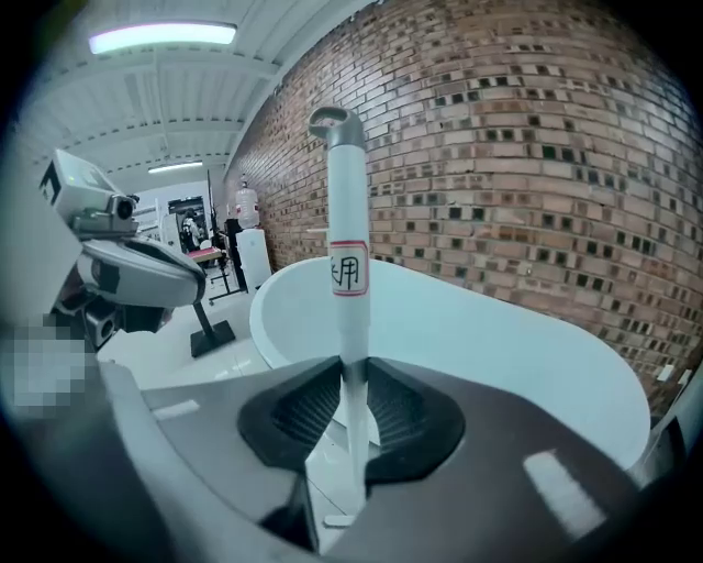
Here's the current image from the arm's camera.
How far off is the spot at (x=471, y=282) from whoever took this picture in millimeters? Digits only.
598
What's the distance from my viewpoint to the spot at (x=267, y=271) in millimeters? Digits only.
1830
Guess how far the spot at (x=316, y=144) is from the lens. [millimeters] Digits only.
943
If I'm looking through this camera, how far away is the spot at (x=208, y=350) in millimeters? Digits only.
1003
which is nearer, the spot at (x=286, y=362) or the spot at (x=225, y=353)
spot at (x=286, y=362)
How long would a straight line from the spot at (x=267, y=271) to the spot at (x=471, y=282) be in millimeters? Digits only.
1943
Give the depth of the spot at (x=460, y=191) relative to the camera. [millimeters] Digits only.
528
